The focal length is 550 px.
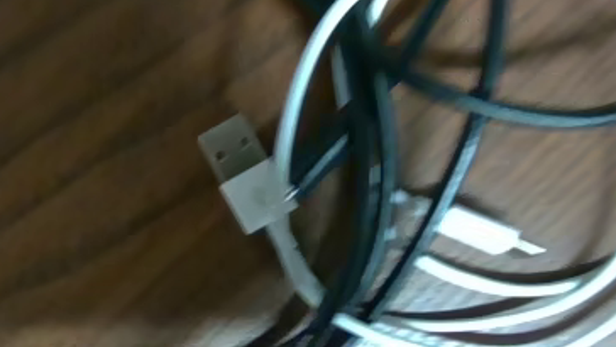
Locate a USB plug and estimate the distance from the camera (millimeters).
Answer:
(241, 173), 133 millimeters

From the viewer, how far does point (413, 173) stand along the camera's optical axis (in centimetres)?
13.9

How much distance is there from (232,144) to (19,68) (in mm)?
52

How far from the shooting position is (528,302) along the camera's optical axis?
143mm

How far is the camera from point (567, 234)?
0.144 m

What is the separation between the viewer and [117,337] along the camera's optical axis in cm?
13.1

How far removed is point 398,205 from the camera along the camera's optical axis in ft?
0.455

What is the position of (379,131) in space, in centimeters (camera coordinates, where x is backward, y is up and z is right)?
(-12.9, 1.0, 1.7)

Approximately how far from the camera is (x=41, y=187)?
0.420 ft

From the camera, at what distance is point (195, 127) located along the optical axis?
0.434 feet

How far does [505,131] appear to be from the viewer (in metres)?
0.141

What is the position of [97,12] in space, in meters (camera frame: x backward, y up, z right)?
(-0.129, 0.037, -0.049)

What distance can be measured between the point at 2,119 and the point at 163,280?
53 mm

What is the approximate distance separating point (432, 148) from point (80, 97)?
86 millimetres
